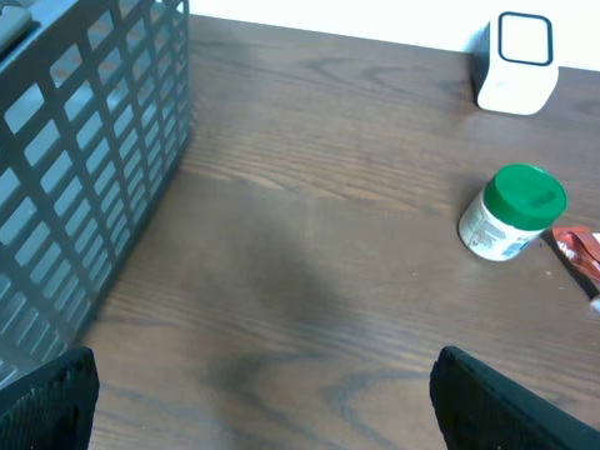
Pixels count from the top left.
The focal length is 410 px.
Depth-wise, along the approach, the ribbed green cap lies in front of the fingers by 27.7 centimetres.
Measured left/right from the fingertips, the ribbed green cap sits 24.2 centimetres to the right.
